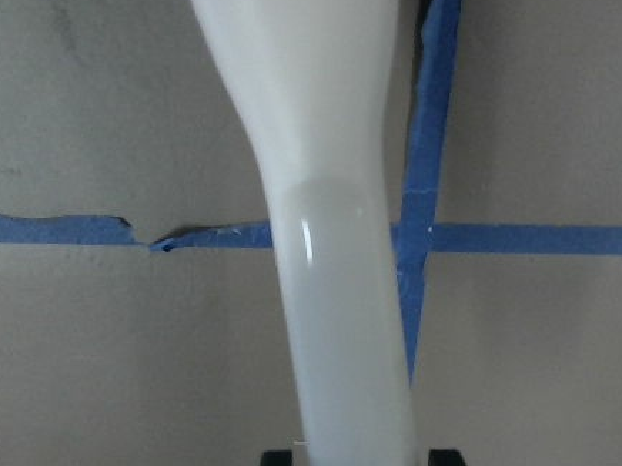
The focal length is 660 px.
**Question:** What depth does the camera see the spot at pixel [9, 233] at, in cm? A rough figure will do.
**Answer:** 20 centimetres.

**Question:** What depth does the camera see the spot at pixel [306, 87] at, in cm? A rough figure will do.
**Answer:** 13 centimetres.

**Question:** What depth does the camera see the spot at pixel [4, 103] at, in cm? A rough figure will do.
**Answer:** 18 centimetres.

